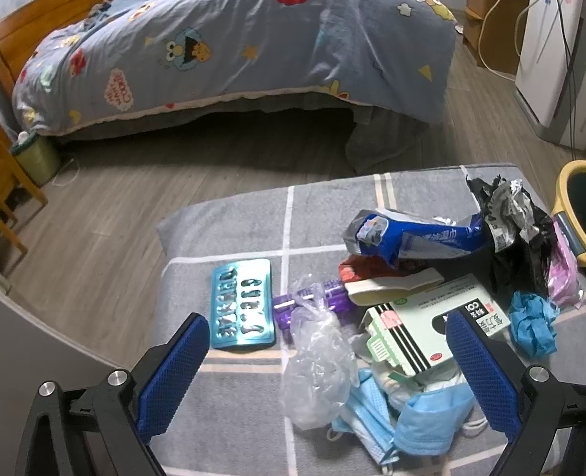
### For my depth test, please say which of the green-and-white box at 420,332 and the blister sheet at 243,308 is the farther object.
The blister sheet

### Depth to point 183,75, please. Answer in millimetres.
679 mm

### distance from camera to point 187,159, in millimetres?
894 mm

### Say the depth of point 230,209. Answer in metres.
0.388 m

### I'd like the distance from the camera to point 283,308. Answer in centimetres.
26.7 cm

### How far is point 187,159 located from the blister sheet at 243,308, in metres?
0.742 m

